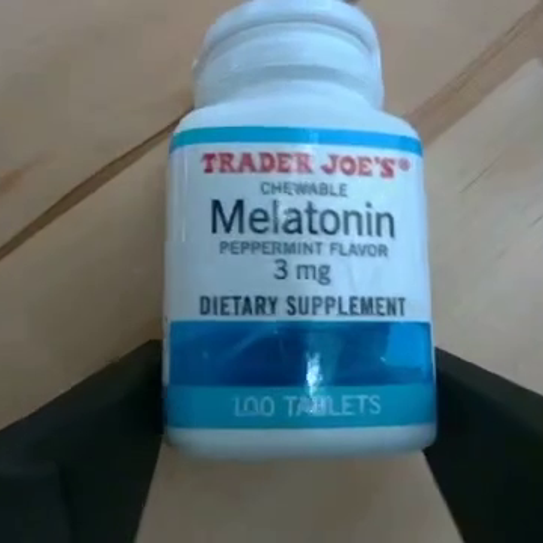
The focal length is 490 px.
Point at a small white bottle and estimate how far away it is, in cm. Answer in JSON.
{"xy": [297, 356], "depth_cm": 7.5}
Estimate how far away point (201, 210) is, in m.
0.079
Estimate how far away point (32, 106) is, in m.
0.114
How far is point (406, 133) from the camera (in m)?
0.084
